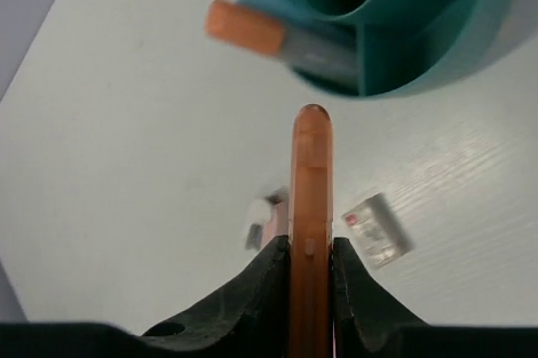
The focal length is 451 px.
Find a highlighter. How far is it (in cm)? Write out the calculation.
Location: (309, 161)
Edge pixels: (290, 248), (331, 251)
Span in pixels = √((331 - 290)² + (251 - 248)²) = 41 px
True span ≈ 1.1 cm
Distance = focal length · true span / span in pixels = 451 · 1.1 / 41 = 12.1 cm
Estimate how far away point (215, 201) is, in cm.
48.4
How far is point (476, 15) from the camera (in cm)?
22.7
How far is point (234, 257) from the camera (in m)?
0.485
